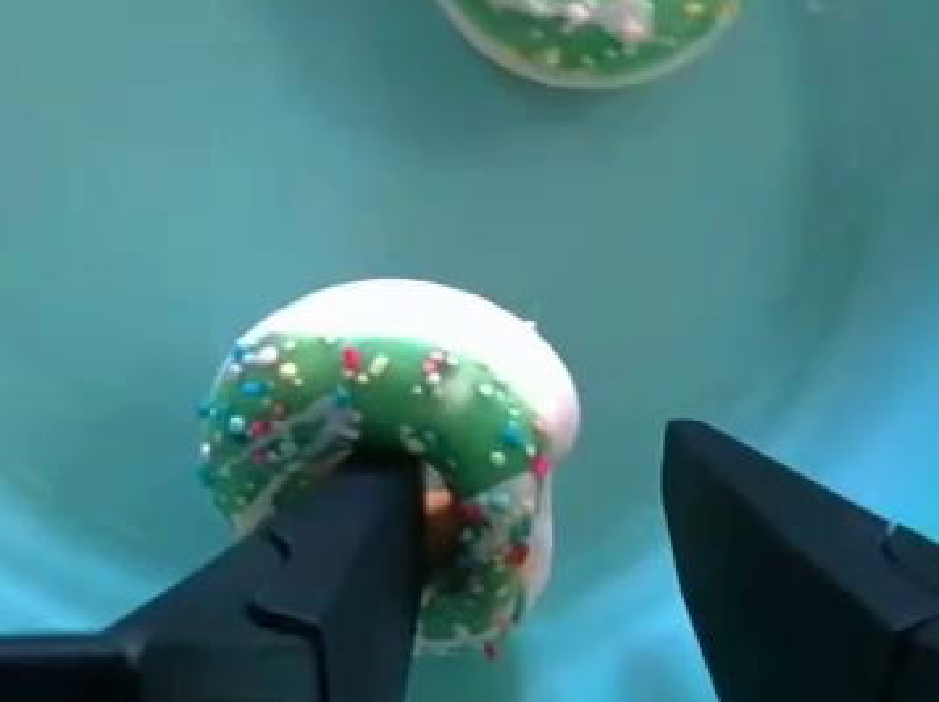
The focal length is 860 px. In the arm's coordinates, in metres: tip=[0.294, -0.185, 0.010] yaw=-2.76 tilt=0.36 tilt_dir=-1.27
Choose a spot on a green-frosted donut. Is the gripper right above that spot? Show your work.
Green-frosted donut: at (587, 6)
Going straight down, the gripper lands at: (560, 453)
Offset right in the picture ≈ 0.001 m
Offset up in the picture ≈ 0.053 m
Picture right, in the arm's axes = (cos(yaw), sin(yaw)) = (cos(-2.76), sin(-2.76)) = (-0.928, -0.372)
Picture up, in the arm's axes = (-sin(yaw), cos(yaw)) = (0.372, -0.928)
Move = offset right * picture right + offset up * picture up = 0.001 * (-0.928, -0.372) + 0.053 * (0.372, -0.928) = (0.019, -0.050) m
New position = tip + move = (0.294, -0.185) + (0.019, -0.050) = (0.313, -0.235) m
Length of the move = sqrt(0.019^2 + (-0.050)^2) = 0.053 m
Lined up (within 0.02 m)? 0.053 >= 0.02, so no
